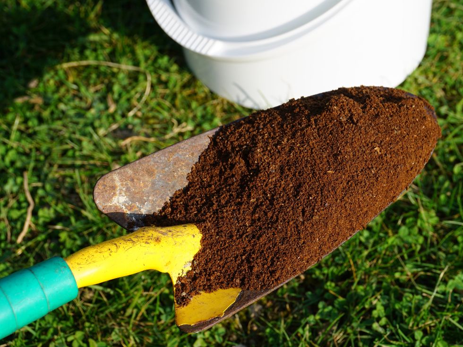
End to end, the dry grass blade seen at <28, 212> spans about 43mm.
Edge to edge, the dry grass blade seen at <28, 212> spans 3mm.
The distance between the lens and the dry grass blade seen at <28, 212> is 483mm.
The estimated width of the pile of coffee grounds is 77mm.
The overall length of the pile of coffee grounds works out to 153mm.
